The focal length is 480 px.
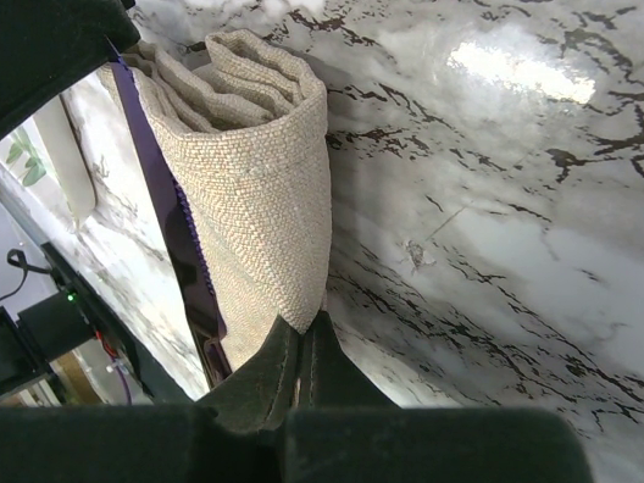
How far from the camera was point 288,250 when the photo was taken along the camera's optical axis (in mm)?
108

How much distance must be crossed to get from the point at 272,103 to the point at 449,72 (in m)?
0.040

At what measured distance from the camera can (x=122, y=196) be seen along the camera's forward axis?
0.262 meters

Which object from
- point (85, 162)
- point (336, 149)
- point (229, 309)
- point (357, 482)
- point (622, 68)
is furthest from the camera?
point (85, 162)

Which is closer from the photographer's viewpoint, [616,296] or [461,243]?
[616,296]

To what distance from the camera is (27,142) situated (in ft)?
1.137

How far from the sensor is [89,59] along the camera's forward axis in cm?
12.4

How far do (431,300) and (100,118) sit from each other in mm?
188

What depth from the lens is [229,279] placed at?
137 mm

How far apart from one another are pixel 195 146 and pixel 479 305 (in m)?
0.069

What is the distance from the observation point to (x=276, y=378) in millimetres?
91

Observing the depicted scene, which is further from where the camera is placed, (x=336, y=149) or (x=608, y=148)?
(x=336, y=149)

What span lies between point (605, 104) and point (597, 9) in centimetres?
1.3

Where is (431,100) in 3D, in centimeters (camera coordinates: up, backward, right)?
(2.7, -9.2, 2.1)

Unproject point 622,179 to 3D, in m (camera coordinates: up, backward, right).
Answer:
(0.009, -0.073, 0.046)

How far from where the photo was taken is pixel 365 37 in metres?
0.096

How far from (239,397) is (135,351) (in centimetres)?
43.1

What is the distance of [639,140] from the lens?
69mm

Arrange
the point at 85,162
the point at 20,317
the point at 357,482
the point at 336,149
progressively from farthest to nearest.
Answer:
1. the point at 20,317
2. the point at 85,162
3. the point at 336,149
4. the point at 357,482

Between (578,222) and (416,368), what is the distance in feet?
0.228

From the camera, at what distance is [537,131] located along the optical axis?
0.259 feet

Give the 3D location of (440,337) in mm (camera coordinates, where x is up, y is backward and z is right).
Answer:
(-25, -121, 30)

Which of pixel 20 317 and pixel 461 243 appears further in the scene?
pixel 20 317
